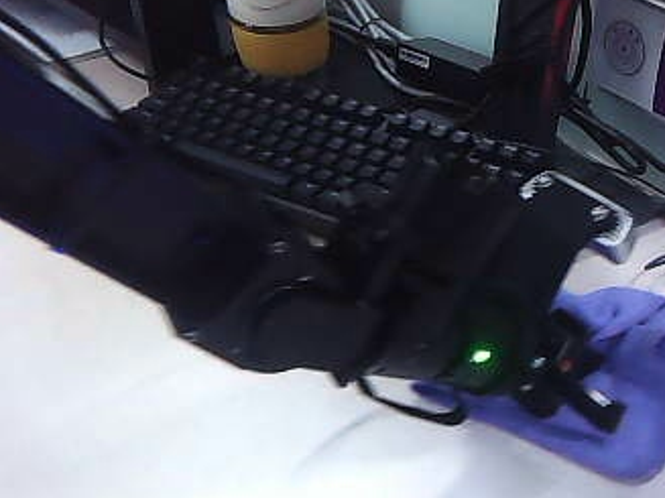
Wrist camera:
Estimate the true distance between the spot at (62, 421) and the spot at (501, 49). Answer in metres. approx. 0.418 metres
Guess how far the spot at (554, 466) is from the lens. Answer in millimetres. approx. 531 millimetres
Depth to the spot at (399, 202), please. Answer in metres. approx. 0.424 metres
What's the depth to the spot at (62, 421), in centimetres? approx. 58.7 centimetres
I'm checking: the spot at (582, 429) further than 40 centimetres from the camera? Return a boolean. true
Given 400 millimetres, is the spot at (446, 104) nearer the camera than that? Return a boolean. false
